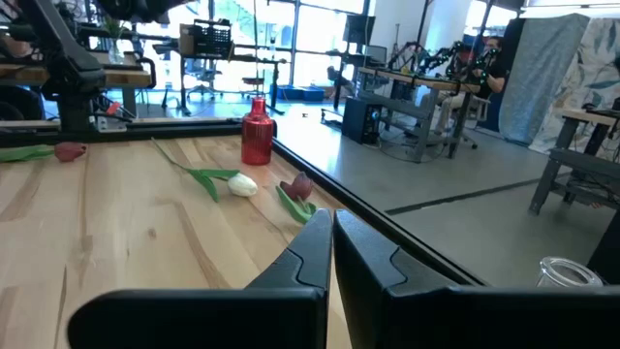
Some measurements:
Q1. What forward distance along the approach axis separates the fingertips from the long leaf at 297,213?
A1. Approx. 296 mm.

Q2. I need to line up with the long leaf at 297,213. How far sideways?
A2. It's 25 mm left.

